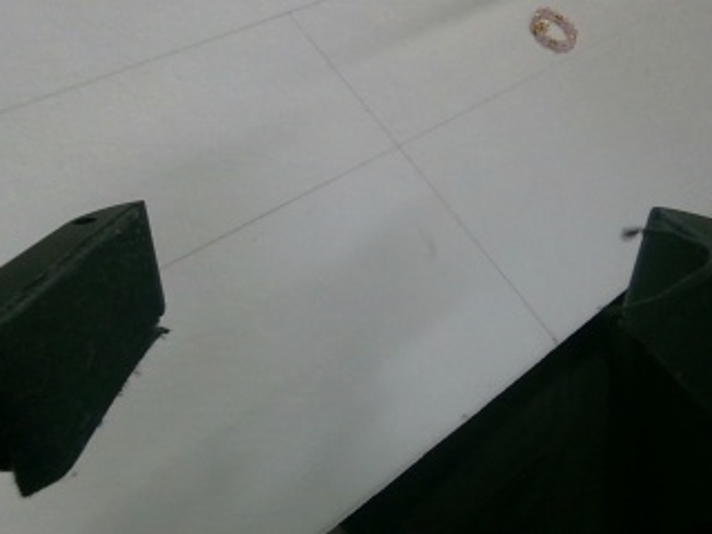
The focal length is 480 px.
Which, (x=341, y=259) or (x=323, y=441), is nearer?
(x=323, y=441)

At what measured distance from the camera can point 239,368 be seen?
167mm

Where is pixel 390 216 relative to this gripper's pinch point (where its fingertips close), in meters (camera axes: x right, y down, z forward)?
(0.009, -0.016, 0.093)

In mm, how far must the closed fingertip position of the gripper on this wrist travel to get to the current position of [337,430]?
83

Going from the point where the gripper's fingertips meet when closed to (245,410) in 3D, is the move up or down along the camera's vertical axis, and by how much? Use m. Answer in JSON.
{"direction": "down", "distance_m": 0.053}

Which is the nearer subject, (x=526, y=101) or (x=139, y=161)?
(x=139, y=161)

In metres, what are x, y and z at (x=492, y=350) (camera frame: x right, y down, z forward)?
(0.052, 0.032, 0.184)

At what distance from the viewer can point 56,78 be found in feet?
0.663

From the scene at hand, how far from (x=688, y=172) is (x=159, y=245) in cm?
25.0

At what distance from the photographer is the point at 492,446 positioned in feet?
0.563

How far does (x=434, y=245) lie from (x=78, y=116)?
15.4 cm

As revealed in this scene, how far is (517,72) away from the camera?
0.246 m

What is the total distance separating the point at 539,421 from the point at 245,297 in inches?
4.65

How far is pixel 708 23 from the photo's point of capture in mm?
290

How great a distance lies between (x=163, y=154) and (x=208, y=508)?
0.133 m

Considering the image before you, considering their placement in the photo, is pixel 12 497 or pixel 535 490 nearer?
pixel 12 497

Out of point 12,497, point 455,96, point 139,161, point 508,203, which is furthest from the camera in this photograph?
point 455,96

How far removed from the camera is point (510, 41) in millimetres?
255

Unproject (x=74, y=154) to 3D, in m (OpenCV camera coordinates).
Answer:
(-0.110, -0.044, 0.189)

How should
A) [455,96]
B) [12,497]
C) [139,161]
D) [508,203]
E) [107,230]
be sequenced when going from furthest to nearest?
[455,96] > [508,203] > [139,161] > [12,497] > [107,230]

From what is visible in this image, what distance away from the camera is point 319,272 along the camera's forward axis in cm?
18.5

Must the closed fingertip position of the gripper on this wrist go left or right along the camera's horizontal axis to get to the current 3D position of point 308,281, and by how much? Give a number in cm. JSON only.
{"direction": "left", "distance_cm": 2.4}

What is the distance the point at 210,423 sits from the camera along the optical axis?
0.518ft

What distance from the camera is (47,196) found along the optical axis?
0.180m

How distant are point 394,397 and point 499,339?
4.8cm

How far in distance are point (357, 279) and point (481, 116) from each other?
0.107m

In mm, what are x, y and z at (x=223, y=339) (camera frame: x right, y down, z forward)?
(-46, 25, 170)
